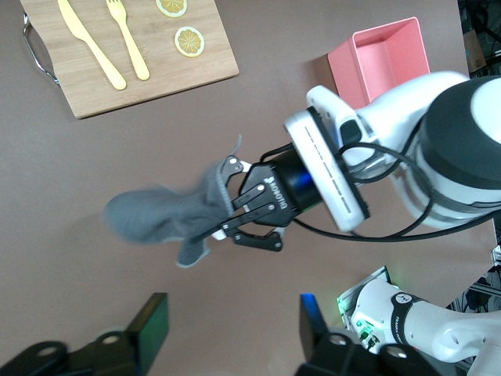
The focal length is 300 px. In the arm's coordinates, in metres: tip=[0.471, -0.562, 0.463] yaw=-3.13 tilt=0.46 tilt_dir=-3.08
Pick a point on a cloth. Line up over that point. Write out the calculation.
Cloth: at (157, 215)
Where the gripper would land: (164, 235)
Error right in the image ≈ -0.008 m
Error up in the image ≈ 0.026 m
Image right, in the arm's axes = (cos(yaw), sin(yaw)) = (cos(-3.13), sin(-3.13)) = (-1.000, -0.012)
Image up, in the arm's axes = (-sin(yaw), cos(yaw)) = (0.012, -1.000)
Move = error right * image right + error up * image up = -0.008 * (-1.000, -0.012) + 0.026 * (0.012, -1.000) = (0.008, -0.026) m
Target = tip + move = (0.471, -0.562) + (0.008, -0.026) = (0.479, -0.588) m
Length of the move = sqrt(0.008^2 + (-0.026)^2) = 0.027 m
Lined up before moving (within 0.02 m)? 0.027 >= 0.02, so no
